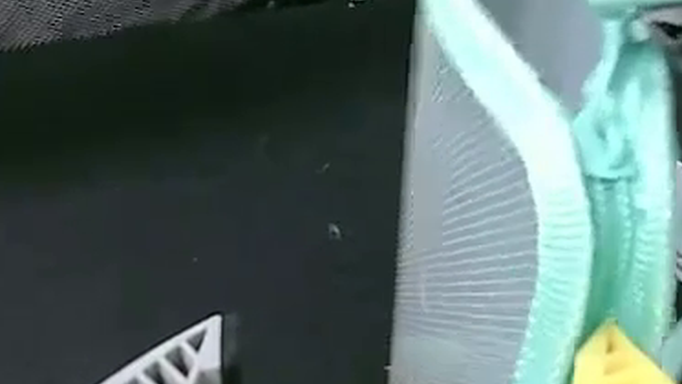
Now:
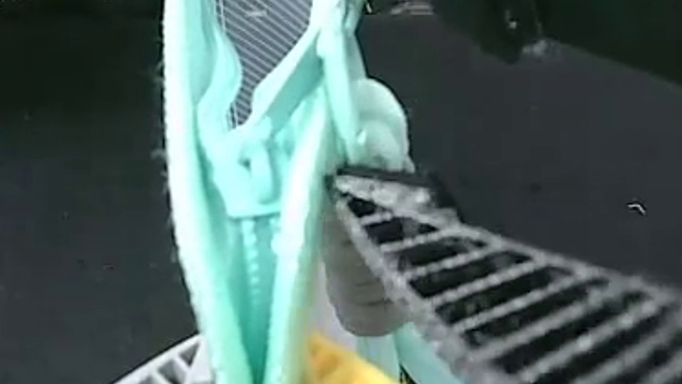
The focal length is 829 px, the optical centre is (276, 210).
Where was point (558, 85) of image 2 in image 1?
hidden
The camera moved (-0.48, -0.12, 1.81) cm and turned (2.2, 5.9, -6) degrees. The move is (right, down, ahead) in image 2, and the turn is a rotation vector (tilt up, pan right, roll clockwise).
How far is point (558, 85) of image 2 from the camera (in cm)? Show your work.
In image 1: hidden, so can't triangulate
Estimated depth ≈ 47.6 cm
